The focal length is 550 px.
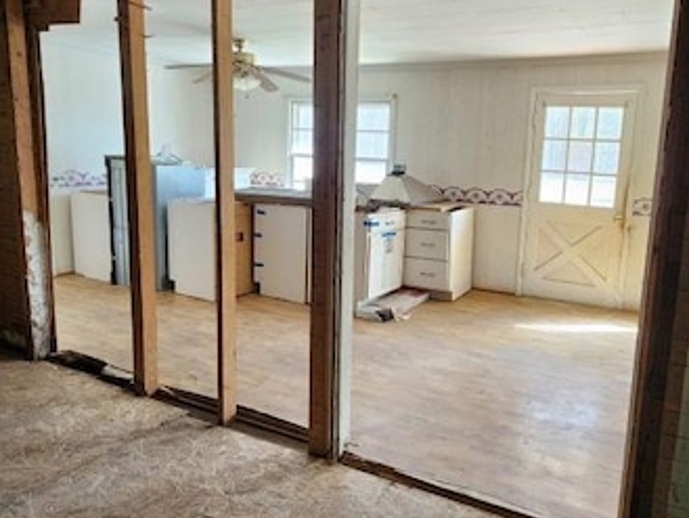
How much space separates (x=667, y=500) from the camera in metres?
1.66

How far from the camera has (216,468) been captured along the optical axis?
2.31 m

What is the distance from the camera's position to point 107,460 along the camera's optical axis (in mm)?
2372

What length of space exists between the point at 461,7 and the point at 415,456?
2.50 meters

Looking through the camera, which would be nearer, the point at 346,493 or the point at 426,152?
the point at 346,493

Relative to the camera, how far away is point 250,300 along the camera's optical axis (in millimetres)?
4916

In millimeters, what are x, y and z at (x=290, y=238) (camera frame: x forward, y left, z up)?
(4860, 451, 188)

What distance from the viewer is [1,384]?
121 inches

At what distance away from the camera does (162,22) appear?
168 inches

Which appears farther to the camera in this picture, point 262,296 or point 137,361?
point 262,296

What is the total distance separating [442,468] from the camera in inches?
92.0

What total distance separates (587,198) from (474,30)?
80.8 inches

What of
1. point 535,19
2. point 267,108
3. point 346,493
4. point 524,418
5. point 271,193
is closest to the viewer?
point 346,493

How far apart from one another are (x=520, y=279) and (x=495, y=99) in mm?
1779

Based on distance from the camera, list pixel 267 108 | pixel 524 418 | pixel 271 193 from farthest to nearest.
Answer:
pixel 267 108
pixel 271 193
pixel 524 418

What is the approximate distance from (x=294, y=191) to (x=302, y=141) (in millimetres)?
1574

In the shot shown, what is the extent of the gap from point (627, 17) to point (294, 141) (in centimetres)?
405

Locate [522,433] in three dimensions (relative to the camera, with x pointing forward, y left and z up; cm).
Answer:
(264, -88, -85)

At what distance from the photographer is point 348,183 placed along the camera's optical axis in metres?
2.18

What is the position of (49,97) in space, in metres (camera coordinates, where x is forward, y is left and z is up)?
(5.51, 2.79, 1.55)

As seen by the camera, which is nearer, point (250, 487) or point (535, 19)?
point (250, 487)

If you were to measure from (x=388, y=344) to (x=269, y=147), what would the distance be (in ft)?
11.9

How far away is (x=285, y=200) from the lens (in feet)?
15.6
